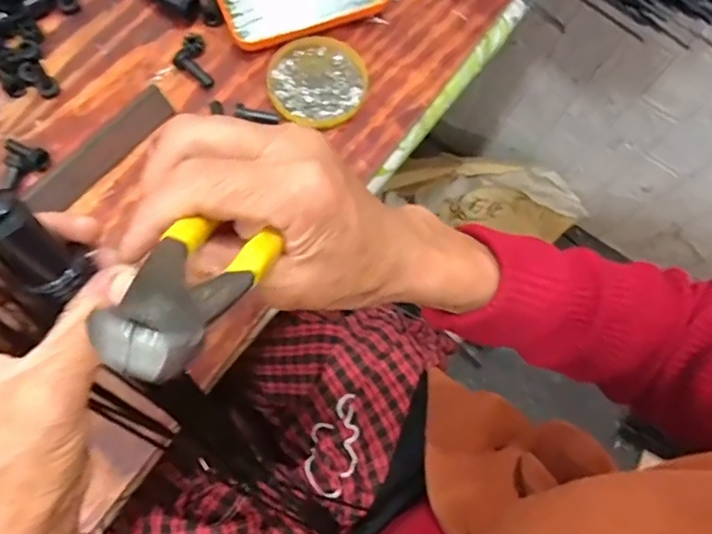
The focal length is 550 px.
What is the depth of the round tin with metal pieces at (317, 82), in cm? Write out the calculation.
Endpoints: (265, 82), (369, 82)
True size ≈ 8.7 cm
Size in pixels = 369 − 265 = 104 px
Distance from the camera = focal length × true size / size in pixels = 550 × 8.7 / 104 = 46.0 cm
